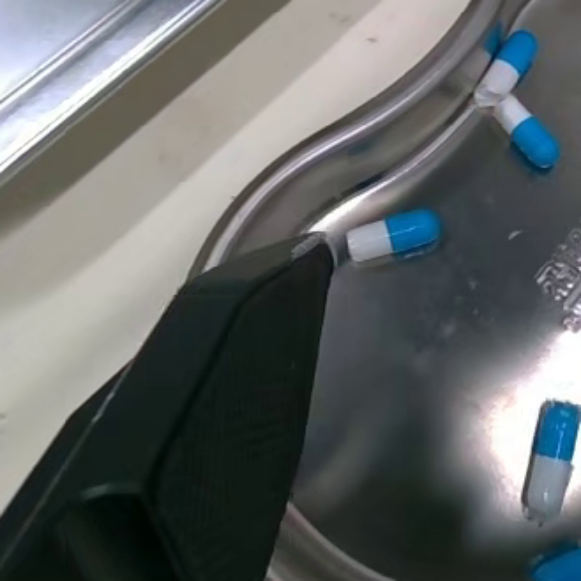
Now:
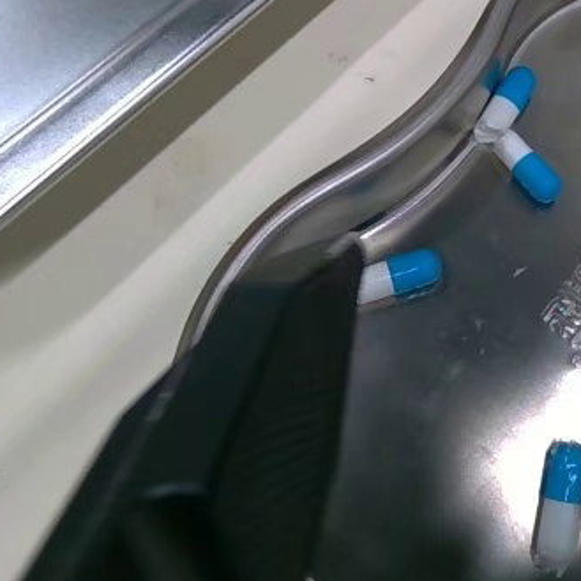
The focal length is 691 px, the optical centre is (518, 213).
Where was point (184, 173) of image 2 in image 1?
[187, 129]
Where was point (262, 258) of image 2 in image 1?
[258, 218]
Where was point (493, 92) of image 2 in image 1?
[494, 56]
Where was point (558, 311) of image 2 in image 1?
[552, 274]
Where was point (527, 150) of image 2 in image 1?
[526, 115]
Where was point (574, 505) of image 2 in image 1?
[564, 462]
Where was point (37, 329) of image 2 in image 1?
[44, 277]
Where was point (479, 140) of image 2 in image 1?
[479, 104]
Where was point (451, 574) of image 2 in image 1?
[440, 522]
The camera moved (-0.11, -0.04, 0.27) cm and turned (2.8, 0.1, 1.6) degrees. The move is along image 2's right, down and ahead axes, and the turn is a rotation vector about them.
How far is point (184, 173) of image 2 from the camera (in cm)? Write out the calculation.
In image 1: (187, 129)
Lens distortion: small
Without the rotation = (187, 129) rotated by (-2.8, -0.1, -1.6) degrees = (185, 172)
Shift in x = 185 - 184 = 1 px, too small to triangulate
Depth by eye ≈ 15.4 cm
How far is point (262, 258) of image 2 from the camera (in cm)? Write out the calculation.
In image 1: (258, 218)
Lens distortion: small
Without the rotation = (258, 218) rotated by (-2.8, -0.1, -1.6) degrees = (257, 259)
Shift in x = 257 - 262 = -5 px, too small to triangulate
Depth by eye ≈ 12.7 cm
